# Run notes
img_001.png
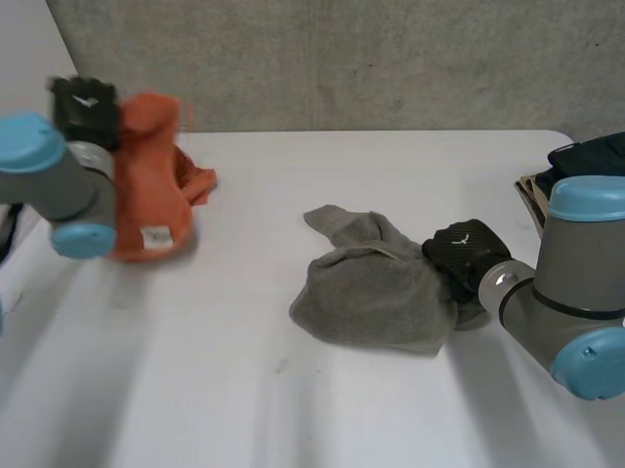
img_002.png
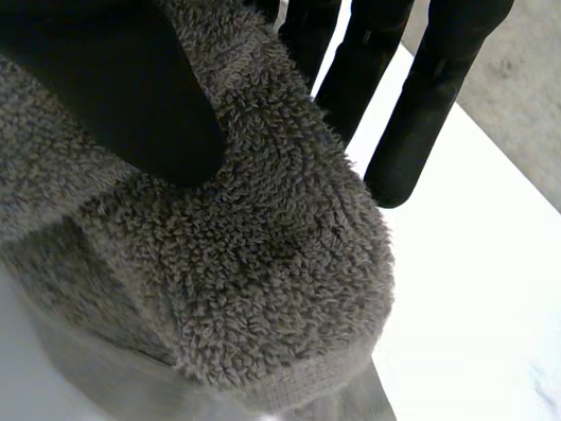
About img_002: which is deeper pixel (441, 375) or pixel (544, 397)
Pixel (544, 397)
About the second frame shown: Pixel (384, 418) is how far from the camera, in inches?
7.3 inches
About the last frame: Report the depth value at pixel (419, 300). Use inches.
10.1 inches
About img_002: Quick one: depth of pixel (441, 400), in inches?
8.5 inches
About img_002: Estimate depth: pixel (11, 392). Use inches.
4.4 inches
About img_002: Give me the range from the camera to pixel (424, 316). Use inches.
9.9 inches
